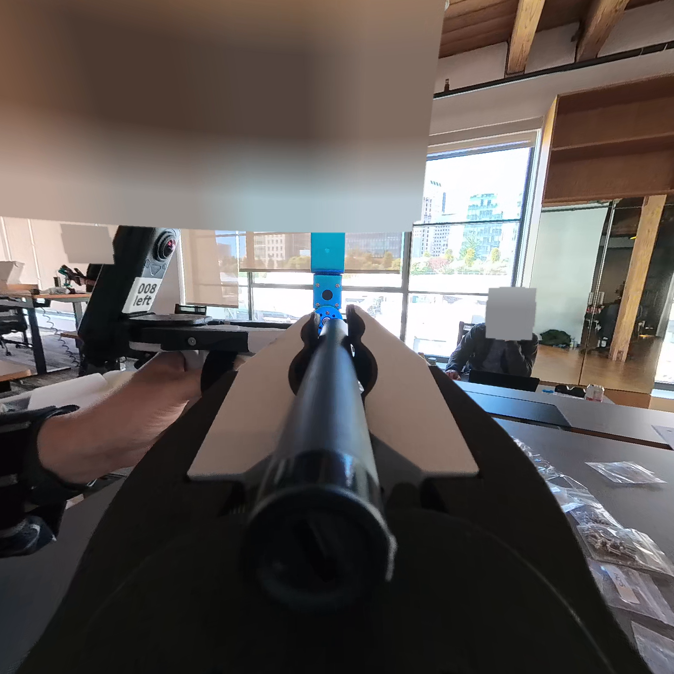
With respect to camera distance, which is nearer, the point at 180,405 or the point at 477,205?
the point at 180,405

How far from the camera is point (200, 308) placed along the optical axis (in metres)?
3.708

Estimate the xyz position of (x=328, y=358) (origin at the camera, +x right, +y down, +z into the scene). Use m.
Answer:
(-0.003, 0.007, 0.092)

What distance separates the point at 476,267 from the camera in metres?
3.265

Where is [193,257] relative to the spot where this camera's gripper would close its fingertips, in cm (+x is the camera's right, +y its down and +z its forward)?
(-235.8, -129.5, 450.1)

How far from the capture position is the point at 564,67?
2.105 m

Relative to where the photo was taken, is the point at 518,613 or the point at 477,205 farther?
the point at 477,205

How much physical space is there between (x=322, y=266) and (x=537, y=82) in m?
3.594

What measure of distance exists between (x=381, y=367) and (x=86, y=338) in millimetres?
232

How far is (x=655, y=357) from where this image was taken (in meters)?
2.271

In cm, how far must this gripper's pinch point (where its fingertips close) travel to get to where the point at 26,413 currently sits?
23.4

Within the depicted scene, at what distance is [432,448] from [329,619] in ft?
0.130

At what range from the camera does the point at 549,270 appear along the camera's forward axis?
2.472m

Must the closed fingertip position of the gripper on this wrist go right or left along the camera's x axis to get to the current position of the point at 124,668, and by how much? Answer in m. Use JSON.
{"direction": "left", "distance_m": 0.026}

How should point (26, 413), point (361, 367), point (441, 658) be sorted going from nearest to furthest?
point (441, 658) < point (361, 367) < point (26, 413)

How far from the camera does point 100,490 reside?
0.308 metres

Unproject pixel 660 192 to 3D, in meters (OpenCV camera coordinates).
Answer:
(2.417, -1.078, 2.111)

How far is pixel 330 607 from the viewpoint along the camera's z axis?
42 millimetres

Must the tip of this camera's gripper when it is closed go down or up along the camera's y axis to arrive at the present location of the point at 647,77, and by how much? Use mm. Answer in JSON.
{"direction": "up", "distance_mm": 1883}

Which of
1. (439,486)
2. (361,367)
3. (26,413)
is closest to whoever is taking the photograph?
(439,486)

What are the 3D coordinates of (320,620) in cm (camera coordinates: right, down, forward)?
(-0.2, 4.1, 4.1)

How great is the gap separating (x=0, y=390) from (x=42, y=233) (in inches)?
171.55

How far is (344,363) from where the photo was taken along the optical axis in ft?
0.298

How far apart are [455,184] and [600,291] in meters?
1.787

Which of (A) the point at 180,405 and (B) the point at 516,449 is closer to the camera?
(B) the point at 516,449

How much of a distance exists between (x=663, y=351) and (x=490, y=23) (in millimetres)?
3392

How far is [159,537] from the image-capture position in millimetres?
53
